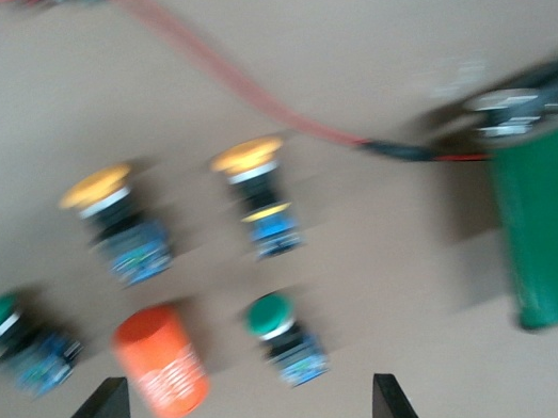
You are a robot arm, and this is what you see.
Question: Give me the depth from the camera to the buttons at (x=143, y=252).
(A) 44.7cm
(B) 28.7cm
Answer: B

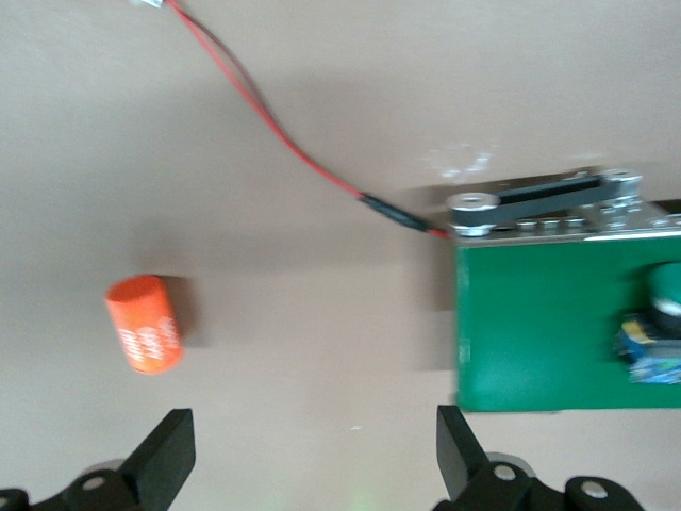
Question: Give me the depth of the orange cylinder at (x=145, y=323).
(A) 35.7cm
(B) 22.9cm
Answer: A

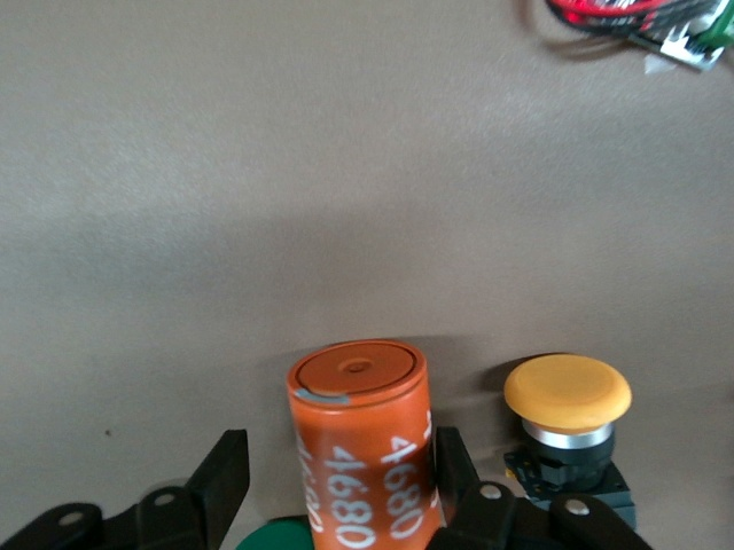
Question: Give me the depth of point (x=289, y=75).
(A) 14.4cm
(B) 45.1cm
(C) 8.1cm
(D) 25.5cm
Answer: A

